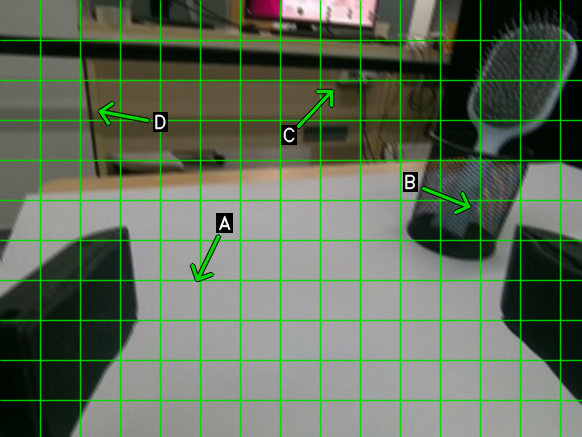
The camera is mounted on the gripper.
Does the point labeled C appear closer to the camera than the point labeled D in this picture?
Nope
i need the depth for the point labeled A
29.5 cm
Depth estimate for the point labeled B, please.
34.8 cm
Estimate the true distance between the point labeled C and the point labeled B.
135.1 cm
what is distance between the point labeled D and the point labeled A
121.9 cm
